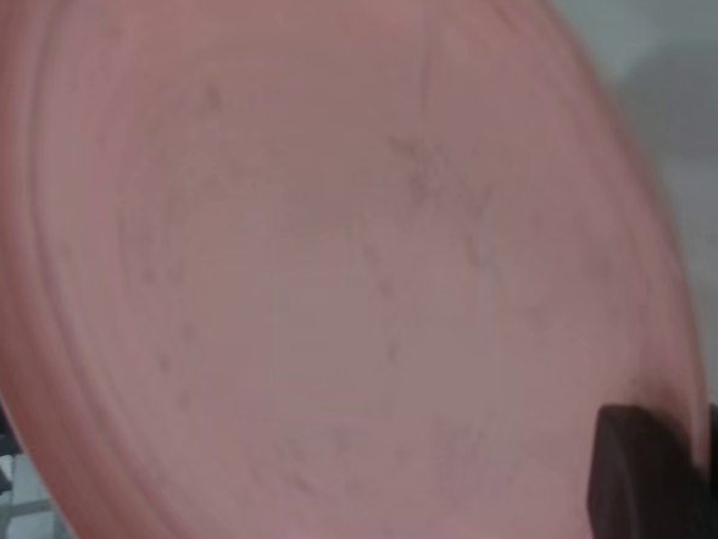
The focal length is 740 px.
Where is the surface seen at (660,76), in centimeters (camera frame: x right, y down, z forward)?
(7.4, -4.7, 18.3)

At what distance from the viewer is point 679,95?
0.180 meters

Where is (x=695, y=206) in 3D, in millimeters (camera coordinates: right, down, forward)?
(79, -15, 177)

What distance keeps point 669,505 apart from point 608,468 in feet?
0.047

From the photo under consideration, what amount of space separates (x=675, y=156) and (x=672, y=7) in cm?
3.6

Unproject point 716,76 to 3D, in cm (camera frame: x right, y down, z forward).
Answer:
(8.2, -4.5, 17.3)

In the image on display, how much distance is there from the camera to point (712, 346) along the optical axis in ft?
0.570

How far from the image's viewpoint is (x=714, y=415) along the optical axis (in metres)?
0.120

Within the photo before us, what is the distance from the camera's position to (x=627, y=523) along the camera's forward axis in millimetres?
92

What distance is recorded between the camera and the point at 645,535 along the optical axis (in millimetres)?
87

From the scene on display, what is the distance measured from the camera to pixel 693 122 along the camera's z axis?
0.580 ft

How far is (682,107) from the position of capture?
179 mm

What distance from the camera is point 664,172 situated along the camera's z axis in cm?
18.3

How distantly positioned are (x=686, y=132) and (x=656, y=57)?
0.021 m

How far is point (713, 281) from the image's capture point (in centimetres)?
17.3
